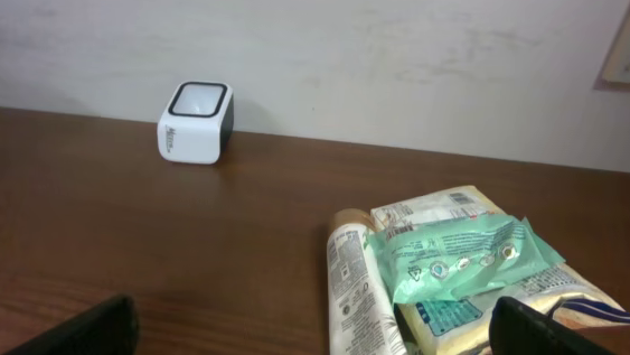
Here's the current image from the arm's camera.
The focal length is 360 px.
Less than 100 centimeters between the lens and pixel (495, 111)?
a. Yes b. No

a

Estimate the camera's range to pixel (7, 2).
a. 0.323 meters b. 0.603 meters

b

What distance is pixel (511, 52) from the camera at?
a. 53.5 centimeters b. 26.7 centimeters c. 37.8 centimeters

a

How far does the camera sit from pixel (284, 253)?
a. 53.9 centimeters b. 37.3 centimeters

b

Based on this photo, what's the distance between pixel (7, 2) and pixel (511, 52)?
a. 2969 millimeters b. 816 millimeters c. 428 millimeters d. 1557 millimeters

b

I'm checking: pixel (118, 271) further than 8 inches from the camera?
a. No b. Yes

b

